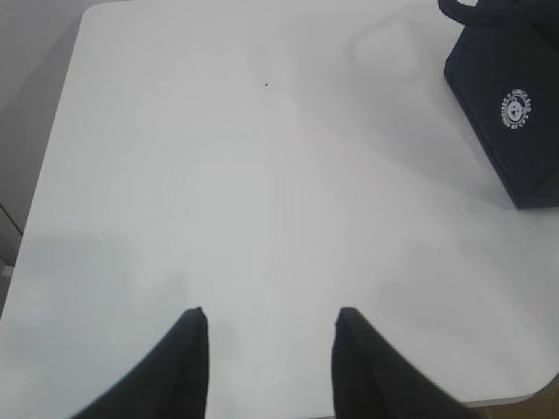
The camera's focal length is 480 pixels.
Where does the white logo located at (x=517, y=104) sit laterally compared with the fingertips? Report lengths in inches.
8.7 inches right

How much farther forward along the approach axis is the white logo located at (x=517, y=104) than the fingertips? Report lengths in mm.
331 millimetres

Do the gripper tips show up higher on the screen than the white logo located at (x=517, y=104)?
no

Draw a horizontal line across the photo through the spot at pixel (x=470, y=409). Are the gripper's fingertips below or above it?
above

